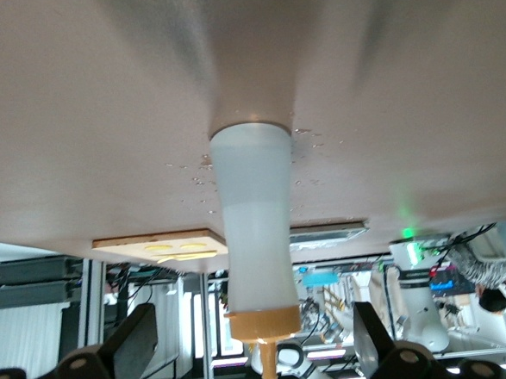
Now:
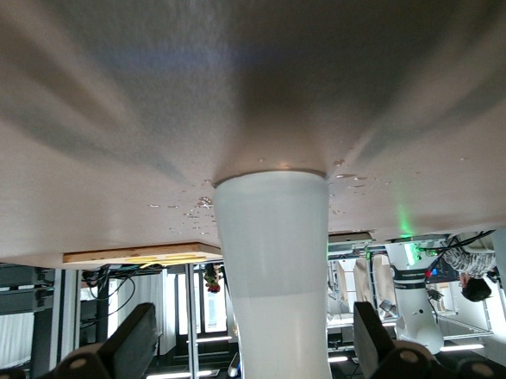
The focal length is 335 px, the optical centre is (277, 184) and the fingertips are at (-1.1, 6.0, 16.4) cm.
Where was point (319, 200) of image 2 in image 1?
[282, 151]
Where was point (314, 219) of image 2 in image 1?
[278, 169]
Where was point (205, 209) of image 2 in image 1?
[208, 172]
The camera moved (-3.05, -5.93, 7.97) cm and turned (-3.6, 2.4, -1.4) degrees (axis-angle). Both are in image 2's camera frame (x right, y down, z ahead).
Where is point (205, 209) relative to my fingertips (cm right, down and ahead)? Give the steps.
In image 1: (208, 172)
Lens distortion: small
With the camera's turn undone = (208, 172) rotated by (3.6, -2.4, 1.4) degrees = (193, 149)
Parallax in y = 149 − 209 = -60 px
Pixels from centre = 149 − 184 = -35 px
Depth = (focal length × move down − pixels from centre × move ahead) / parallax = (335 × (-5.93) − (-35) × 7.97) / (-60) = (-1986.55 − (-278.95)) / (-60) = -1707.6 / (-60) = 28.5 cm
Right of the camera = (x − centre x) × depth / focal length = (205 − 277) × 28.5 / 335 = -6.1 cm
Down from the camera = (y − centre y) × depth / focal length = (209 − 184) × 28.5 / 335 = 2.1 cm
Offset = (right, down, depth) − fingertips = (-6.1, 2.1, 28.5) − (-1.1, 6.0, 16.4) = (-5.0, -3.9, 12.1) cm
Between the fingers? no
